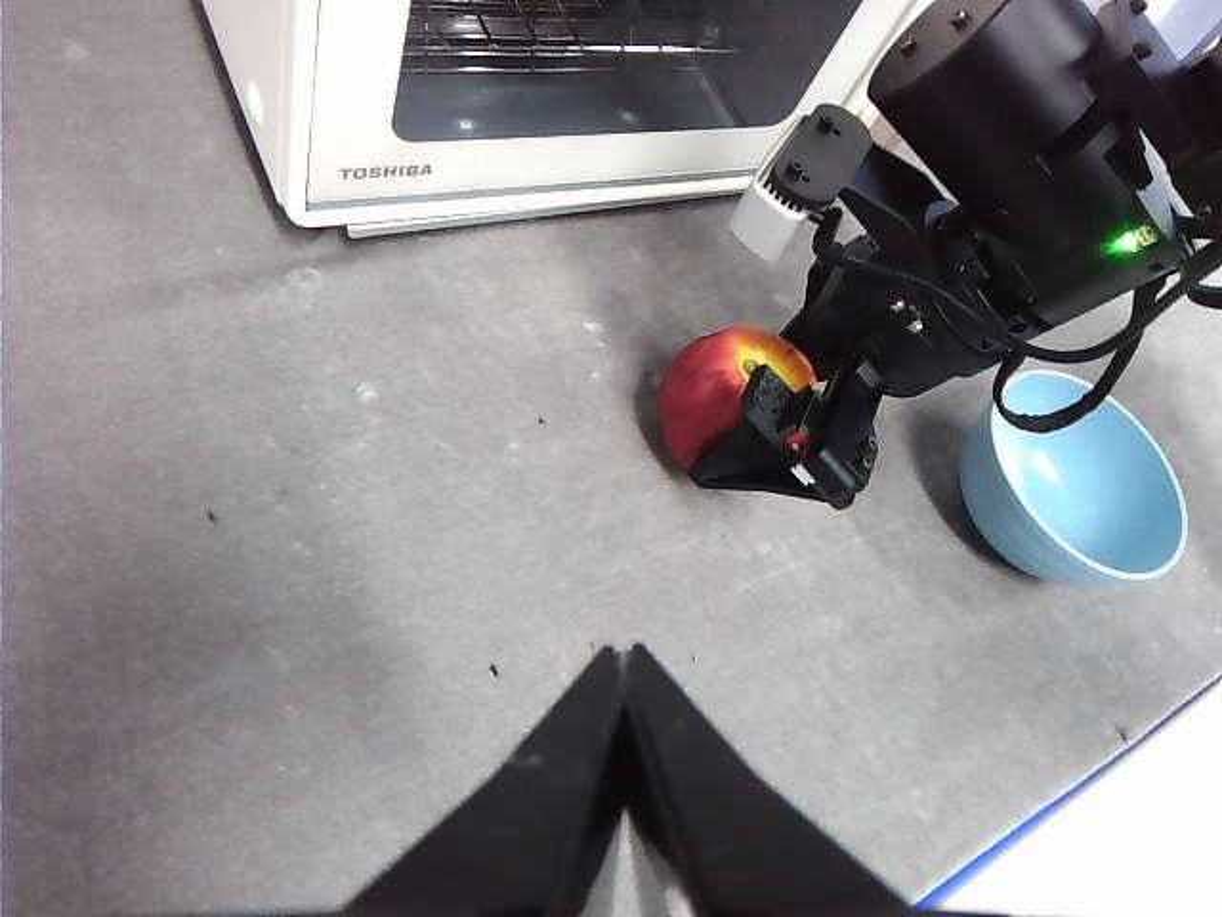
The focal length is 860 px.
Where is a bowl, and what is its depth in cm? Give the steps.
Position in the image: (1074, 488)
Endpoints: (961, 494), (1181, 488)
Size in pixels = √((1181 - 961)² + (494 - 488)²) = 220 px
True size ≈ 11.7 cm
Depth = focal length · true size / size in pixels = 860 · 11.7 / 220 = 45.7 cm
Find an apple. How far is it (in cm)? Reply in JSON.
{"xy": [711, 379], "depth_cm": 38.6}
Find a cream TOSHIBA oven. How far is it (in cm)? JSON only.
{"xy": [365, 98], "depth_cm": 34.2}
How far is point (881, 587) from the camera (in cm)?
43.6
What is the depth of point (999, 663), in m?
0.438
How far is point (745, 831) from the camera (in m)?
0.074
